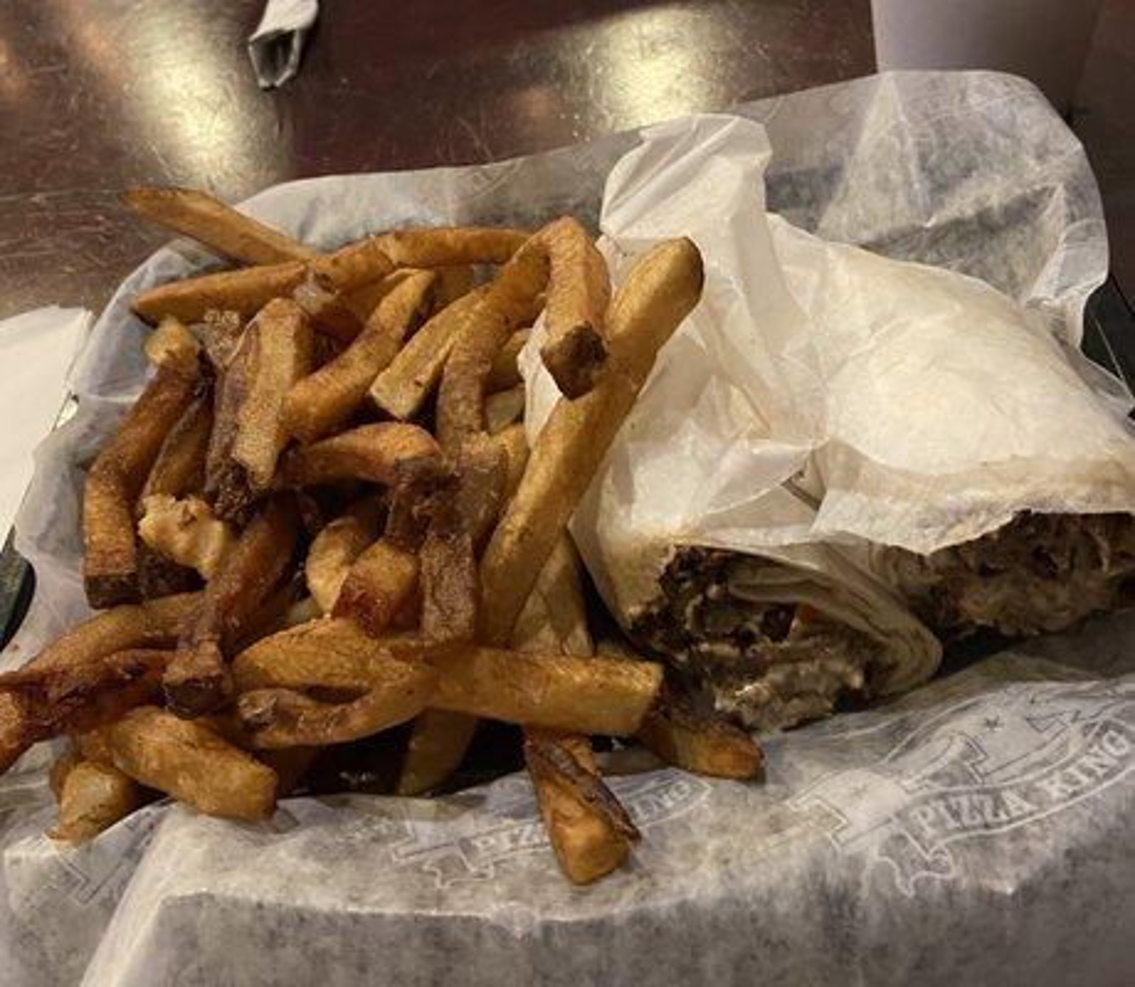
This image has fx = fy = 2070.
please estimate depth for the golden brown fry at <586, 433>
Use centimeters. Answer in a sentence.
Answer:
The camera sees the golden brown fry at <586, 433> at a depth of 41.6cm.
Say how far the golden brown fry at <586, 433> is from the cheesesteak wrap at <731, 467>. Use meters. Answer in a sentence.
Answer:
The distance of the golden brown fry at <586, 433> from the cheesesteak wrap at <731, 467> is about 0.032m.
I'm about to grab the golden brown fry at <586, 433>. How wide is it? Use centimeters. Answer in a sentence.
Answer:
The width across the golden brown fry at <586, 433> works out to 1.2cm.
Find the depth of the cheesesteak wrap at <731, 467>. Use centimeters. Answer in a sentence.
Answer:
The distance from the camera to the cheesesteak wrap at <731, 467> is 42.4cm.
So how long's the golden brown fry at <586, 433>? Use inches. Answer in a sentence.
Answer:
Measured along its longest side, the golden brown fry at <586, 433> is about 3.5in.
